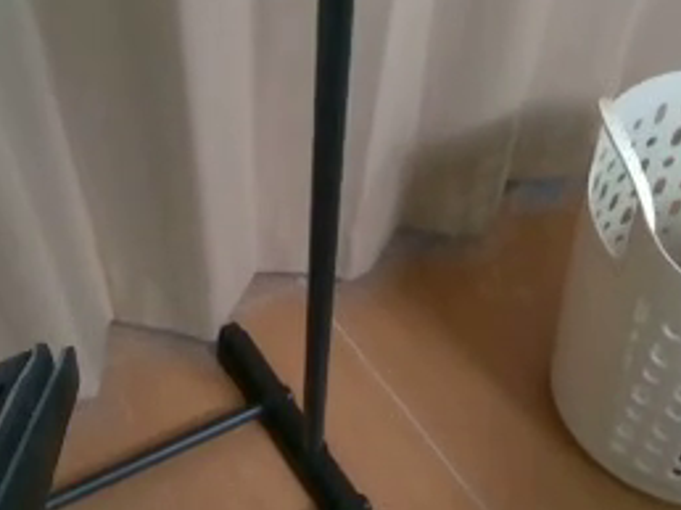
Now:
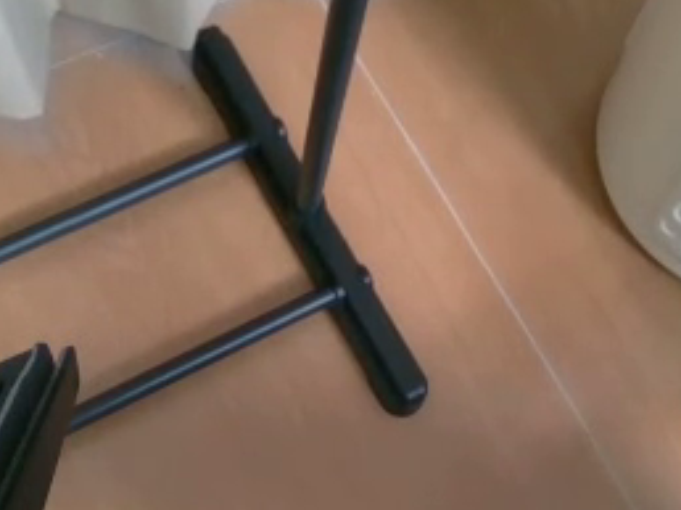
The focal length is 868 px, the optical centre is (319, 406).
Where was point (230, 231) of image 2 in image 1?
[250, 477]
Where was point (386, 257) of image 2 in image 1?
[384, 494]
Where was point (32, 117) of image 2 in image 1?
[90, 400]
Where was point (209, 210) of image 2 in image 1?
[232, 461]
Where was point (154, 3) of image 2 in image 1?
[186, 305]
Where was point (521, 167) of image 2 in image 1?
[491, 414]
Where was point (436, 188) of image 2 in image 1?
[421, 435]
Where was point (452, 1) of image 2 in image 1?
[423, 297]
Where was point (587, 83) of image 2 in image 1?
[539, 348]
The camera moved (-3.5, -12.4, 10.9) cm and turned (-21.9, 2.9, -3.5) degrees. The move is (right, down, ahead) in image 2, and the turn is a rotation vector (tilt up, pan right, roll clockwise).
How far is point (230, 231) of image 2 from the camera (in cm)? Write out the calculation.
In image 1: (250, 477)
Lens distortion: small
Without the rotation = (250, 477) rotated by (21.9, -2.9, 3.5) degrees = (207, 130)
Disparity in y = 130 − 231 = -101 px
Pixels from centre = 130 − 406 = -276 px
Depth = (focal length × move down − pixels from centre × move ahead) ÷ disparity = (868 × (-12.4) − (-276) × 10.9) ÷ (-101) = (-10763.2 − (-3008.4)) ÷ (-101) = -7754.8 ÷ (-101) = 76.8 cm
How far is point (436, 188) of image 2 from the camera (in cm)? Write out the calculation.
In image 1: (421, 435)
Lens distortion: small
Without the rotation = (421, 435) rotated by (21.9, -2.9, 3.5) degrees = (390, 97)
Disparity in y = 97 − 188 = -91 px
Pixels from centre = 97 − 406 = -309 px
Depth = (focal length × move down − pixels from centre × move ahead) ÷ disparity = (868 × (-12.4) − (-309) × 10.9) ÷ (-91) = (-10763.2 − (-3368.1)) ÷ (-91) = -7395.1 ÷ (-91) = 81.3 cm
